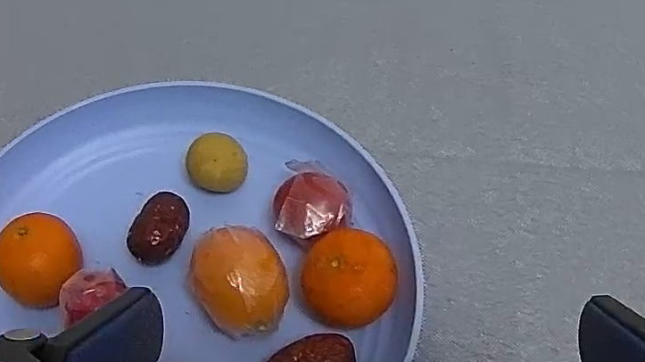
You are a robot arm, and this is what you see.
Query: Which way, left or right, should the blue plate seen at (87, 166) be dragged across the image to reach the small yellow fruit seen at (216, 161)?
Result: right
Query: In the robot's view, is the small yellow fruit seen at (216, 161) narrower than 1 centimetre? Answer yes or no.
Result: no
